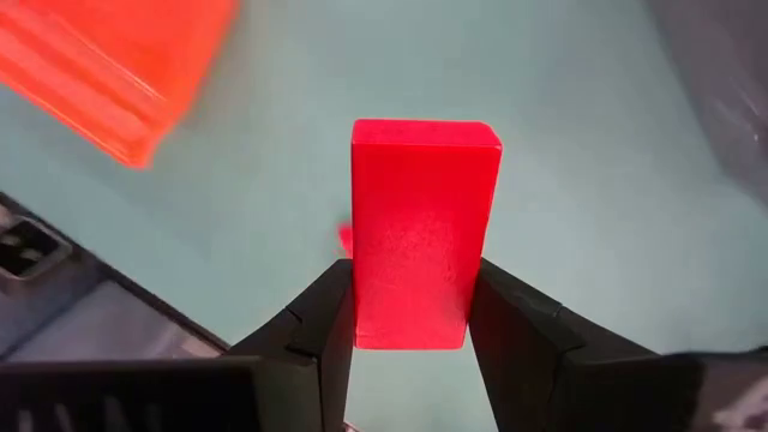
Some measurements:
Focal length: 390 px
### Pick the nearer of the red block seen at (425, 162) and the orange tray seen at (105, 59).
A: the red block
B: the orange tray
A

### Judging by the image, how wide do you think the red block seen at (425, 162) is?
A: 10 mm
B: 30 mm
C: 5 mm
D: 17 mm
B

